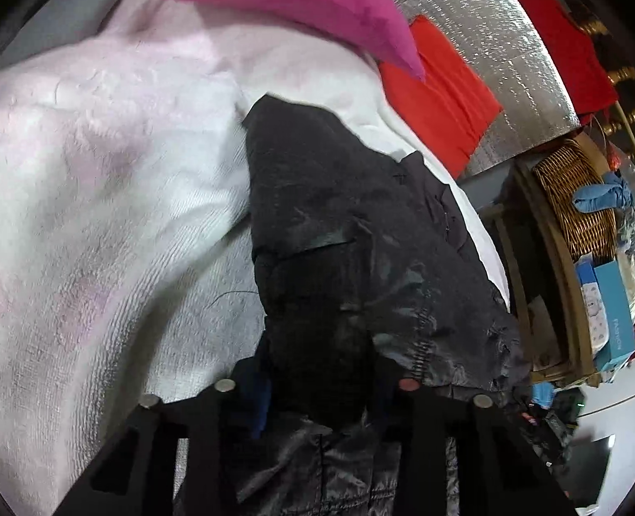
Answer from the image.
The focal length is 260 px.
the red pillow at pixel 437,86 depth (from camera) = 0.506 metres
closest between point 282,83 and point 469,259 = point 282,83
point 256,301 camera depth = 0.130 metres
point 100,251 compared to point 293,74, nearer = point 100,251
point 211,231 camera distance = 0.121 metres
